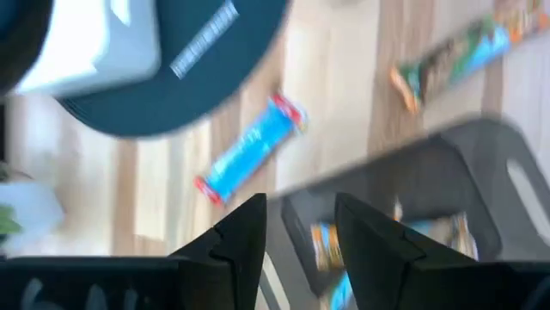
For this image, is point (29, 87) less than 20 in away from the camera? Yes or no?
Yes
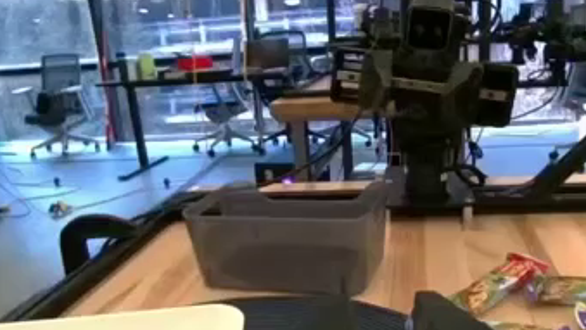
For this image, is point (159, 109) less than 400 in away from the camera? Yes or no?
Yes
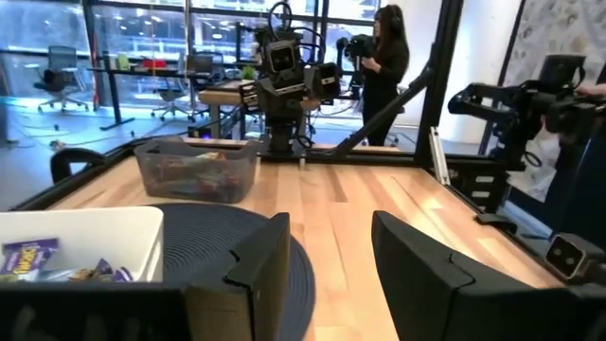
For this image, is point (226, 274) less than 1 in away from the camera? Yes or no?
No
